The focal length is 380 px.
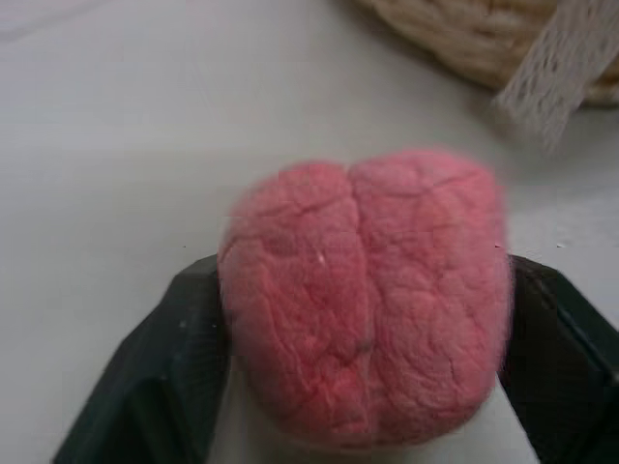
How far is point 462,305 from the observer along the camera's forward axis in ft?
0.207

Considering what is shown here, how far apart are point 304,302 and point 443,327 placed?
0.076 feet

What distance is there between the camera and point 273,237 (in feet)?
0.216

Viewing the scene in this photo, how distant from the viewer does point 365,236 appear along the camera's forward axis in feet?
0.210

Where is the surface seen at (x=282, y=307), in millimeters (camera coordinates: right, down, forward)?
(-4, 12, 64)

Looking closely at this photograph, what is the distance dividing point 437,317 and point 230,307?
0.036m

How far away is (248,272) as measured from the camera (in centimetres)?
6.6

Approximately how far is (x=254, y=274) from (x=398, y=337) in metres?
0.026

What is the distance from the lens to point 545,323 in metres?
0.068

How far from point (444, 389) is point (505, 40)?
0.126m

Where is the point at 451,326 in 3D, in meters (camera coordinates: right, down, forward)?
(0.023, 0.015, 0.062)

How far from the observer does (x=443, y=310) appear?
0.205 feet

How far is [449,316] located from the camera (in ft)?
0.205

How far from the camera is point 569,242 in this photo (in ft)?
0.420

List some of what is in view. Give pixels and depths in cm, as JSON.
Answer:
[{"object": "peach", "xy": [363, 290], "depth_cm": 6.2}]
